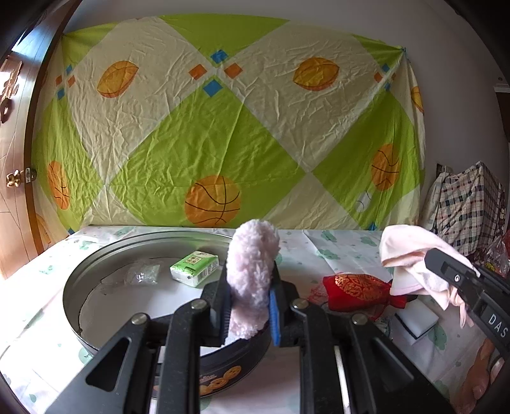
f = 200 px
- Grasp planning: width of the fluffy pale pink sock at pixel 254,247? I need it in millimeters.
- Roughly 22 millimeters.
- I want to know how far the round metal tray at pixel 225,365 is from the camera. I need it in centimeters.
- Roughly 11.6 centimeters from the viewpoint.
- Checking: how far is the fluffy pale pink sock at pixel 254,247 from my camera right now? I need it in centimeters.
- 10.4 centimeters, roughly.
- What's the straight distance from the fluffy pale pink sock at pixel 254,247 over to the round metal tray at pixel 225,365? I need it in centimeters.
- I get 9.9 centimeters.
